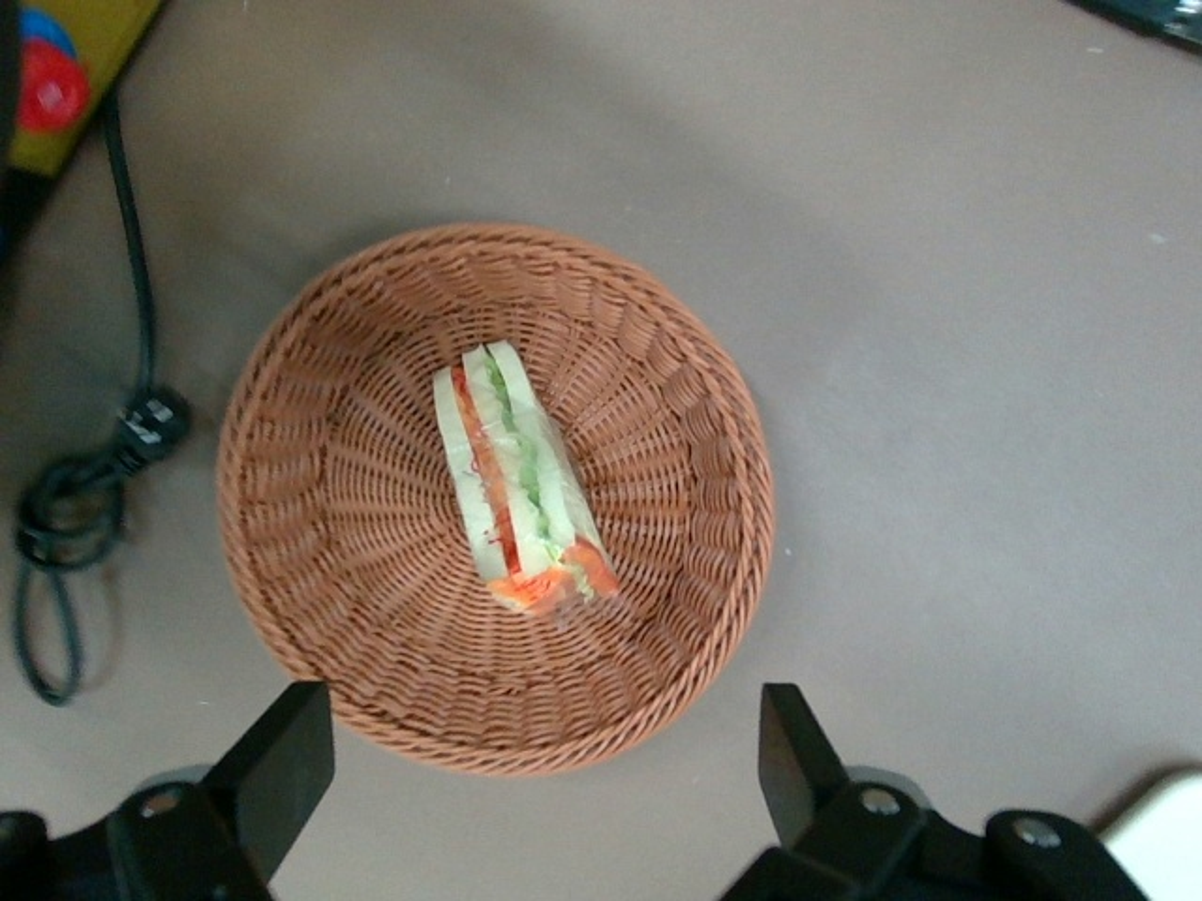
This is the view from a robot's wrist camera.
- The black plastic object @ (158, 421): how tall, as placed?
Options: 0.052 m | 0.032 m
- 0.032 m
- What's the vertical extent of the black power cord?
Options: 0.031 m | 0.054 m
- 0.031 m
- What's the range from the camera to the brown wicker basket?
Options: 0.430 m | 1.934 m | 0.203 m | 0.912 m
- 0.430 m
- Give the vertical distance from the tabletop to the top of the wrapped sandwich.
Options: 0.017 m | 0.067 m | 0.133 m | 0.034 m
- 0.133 m
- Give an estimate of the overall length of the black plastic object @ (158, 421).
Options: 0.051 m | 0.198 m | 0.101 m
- 0.051 m
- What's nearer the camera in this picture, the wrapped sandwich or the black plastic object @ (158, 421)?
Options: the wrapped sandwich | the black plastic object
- the wrapped sandwich
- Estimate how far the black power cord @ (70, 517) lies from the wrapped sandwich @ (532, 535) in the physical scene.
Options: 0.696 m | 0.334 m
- 0.334 m
